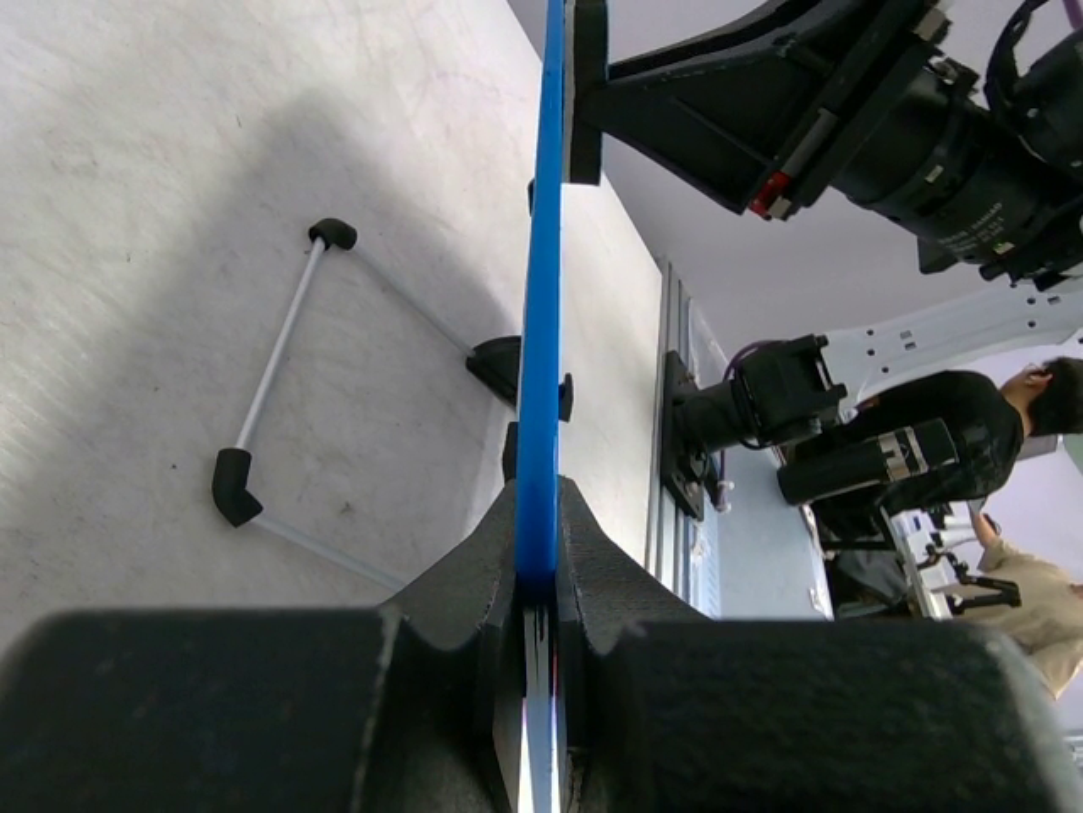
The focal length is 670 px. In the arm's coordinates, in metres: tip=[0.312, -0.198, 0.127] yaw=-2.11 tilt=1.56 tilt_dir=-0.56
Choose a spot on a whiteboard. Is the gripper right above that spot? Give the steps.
Whiteboard: at (545, 339)
Spot straight below the gripper: (224, 611)
Error right in the picture ≈ -0.037 m (measured in the arm's xy plane; from this camera angle, the point appears right of the landing spot)
Error up in the picture ≈ 0.003 m
Picture right, in the arm's axes = (cos(yaw), sin(yaw)) = (cos(-2.11), sin(-2.11)) = (-0.513, -0.858)
Picture up, in the arm's axes = (-sin(yaw), cos(yaw)) = (0.858, -0.513)
Move = error right × picture right + error up × picture up = -0.037 × (-0.513, -0.858) + 0.003 × (0.858, -0.513) = (0.022, 0.030) m
Goal = tip + move = (0.312, -0.198) + (0.022, 0.030) = (0.334, -0.168) m
Length of the move = √(0.022² + 0.030²) = 0.037 m
Lined up (within 0.02 m)? 0.037 ≥ 0.02, so no
